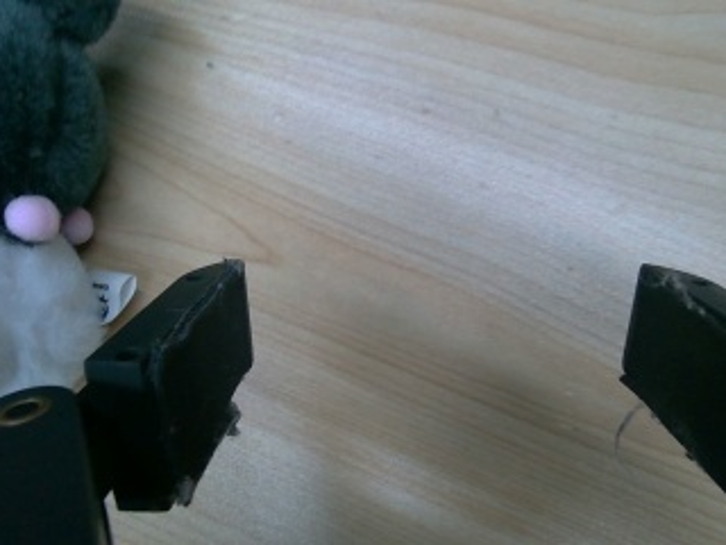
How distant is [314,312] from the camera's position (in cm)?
13.4

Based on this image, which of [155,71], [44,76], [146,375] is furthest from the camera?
[155,71]

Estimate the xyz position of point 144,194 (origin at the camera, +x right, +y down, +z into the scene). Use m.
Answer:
(-0.062, -0.022, 0.145)

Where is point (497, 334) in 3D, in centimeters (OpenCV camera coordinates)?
(3.6, 1.6, 12.8)

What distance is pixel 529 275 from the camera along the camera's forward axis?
12.9 centimetres

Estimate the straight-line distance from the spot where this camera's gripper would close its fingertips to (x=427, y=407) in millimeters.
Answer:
32

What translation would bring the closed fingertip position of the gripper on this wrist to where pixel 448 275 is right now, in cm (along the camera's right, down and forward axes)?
(0.6, -0.6, 2.0)

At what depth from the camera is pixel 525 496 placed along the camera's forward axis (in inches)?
4.74

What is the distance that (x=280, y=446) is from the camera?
129 mm

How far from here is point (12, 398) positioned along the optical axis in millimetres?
67

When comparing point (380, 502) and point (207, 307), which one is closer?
point (207, 307)

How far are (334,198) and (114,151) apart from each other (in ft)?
0.218

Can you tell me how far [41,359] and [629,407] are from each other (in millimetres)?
136

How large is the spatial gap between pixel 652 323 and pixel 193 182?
0.121m

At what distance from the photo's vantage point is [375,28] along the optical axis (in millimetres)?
146

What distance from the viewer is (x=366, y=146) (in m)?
0.140

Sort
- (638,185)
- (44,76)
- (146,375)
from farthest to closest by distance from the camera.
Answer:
(638,185) → (44,76) → (146,375)

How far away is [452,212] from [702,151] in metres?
0.072

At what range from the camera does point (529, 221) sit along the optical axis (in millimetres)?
132

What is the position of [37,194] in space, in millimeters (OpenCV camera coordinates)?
(-73, -18, 115)

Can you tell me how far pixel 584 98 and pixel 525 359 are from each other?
7.6 cm

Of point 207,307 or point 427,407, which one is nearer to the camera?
point 207,307

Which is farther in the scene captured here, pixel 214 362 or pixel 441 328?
pixel 441 328

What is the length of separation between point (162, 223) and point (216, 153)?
0.025 m

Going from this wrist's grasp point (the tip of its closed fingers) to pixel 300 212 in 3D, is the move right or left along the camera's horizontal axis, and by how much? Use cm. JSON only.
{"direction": "left", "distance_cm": 3.4}

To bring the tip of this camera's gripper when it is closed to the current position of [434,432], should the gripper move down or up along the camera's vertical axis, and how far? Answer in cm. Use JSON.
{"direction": "down", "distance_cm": 3.5}

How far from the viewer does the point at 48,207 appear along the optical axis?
113 mm
